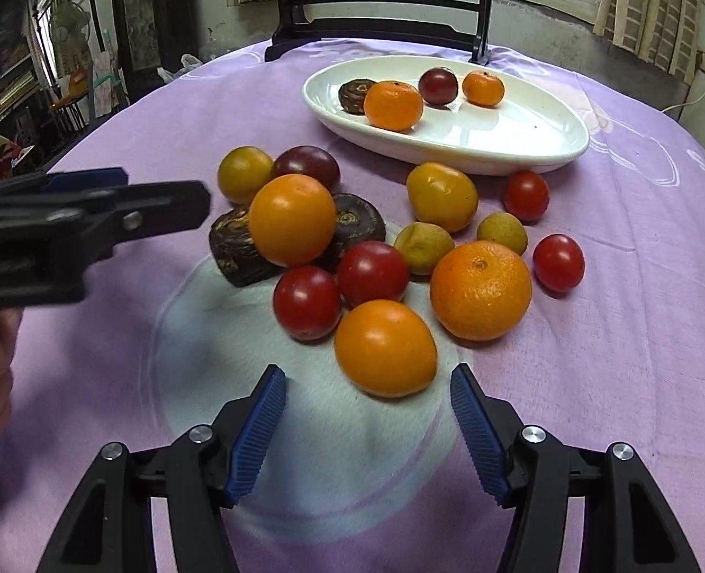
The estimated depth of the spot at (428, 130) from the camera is 24 centimetres.
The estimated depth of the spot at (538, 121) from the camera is 26 centimetres.
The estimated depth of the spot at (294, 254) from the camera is 13 centimetres.
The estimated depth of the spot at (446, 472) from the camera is 10 centimetres.
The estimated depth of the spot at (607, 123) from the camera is 27 centimetres.
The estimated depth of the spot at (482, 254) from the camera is 12 centimetres.
